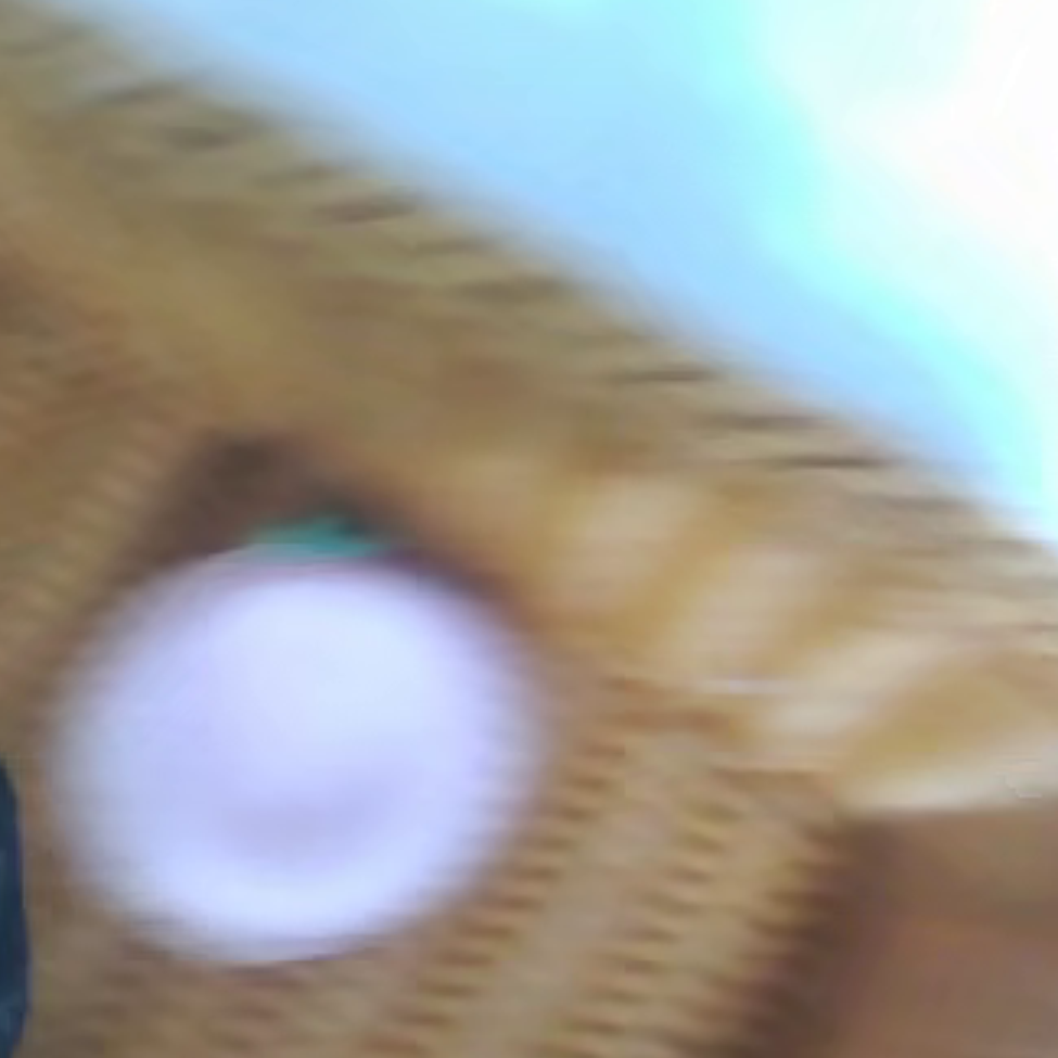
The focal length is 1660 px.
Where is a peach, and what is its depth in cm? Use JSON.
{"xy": [297, 747], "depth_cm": 26.0}
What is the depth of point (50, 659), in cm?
26.7
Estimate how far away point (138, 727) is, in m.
0.26
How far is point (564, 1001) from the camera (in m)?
0.26
